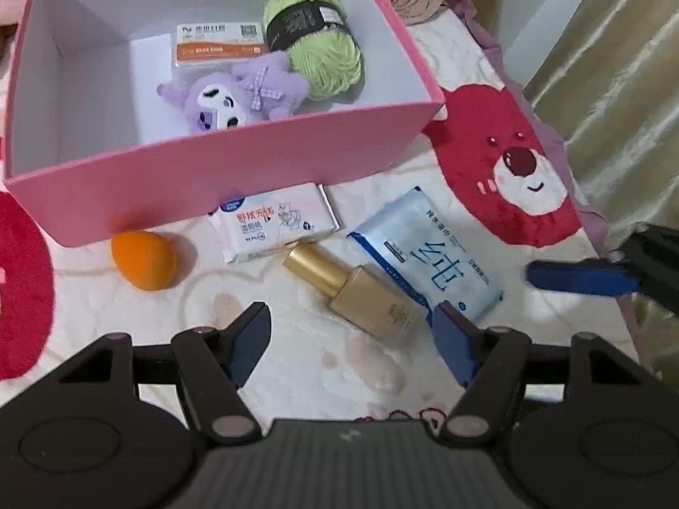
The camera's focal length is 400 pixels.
1. Within the frame, could more equal-width items be lined up side by side to the left of the pink box at (101, 158) than to its right?
1) no
2) yes
1)
2. If the robot collected items in top-down order as shown in the photo, which of the green yarn ball or the small white packet at (252, 226) would be collected earlier?
1) the green yarn ball
2) the small white packet
1)
3. If you faced the camera, which of your ears, right or left, would be nearer to the pink box at (101, 158)?
1) left
2) right
2)
